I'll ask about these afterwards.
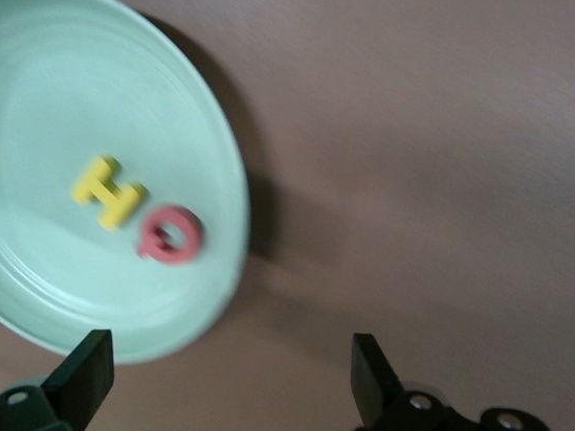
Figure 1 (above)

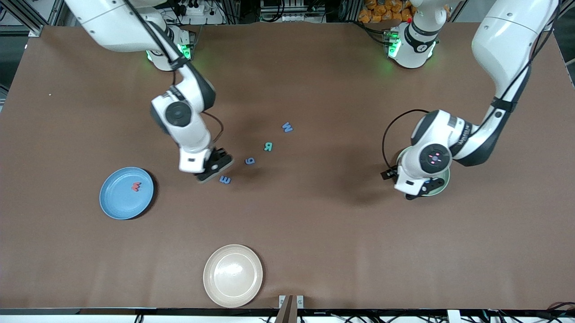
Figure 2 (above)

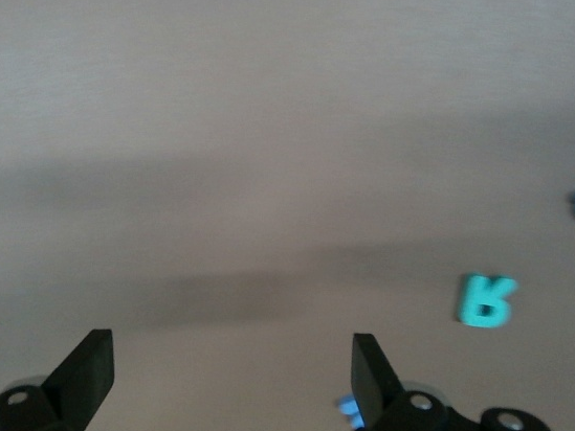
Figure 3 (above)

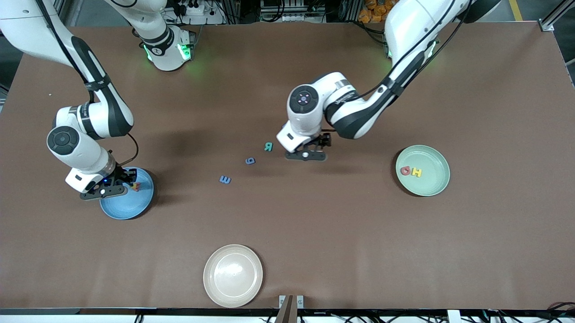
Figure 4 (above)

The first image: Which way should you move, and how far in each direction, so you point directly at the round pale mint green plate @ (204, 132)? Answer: left: 1.6 centimetres, then up: 9.2 centimetres
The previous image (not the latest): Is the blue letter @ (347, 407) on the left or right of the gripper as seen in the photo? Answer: right
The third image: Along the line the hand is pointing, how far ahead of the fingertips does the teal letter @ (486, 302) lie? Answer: 8.4 centimetres
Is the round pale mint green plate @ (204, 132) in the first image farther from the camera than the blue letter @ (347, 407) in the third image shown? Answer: no
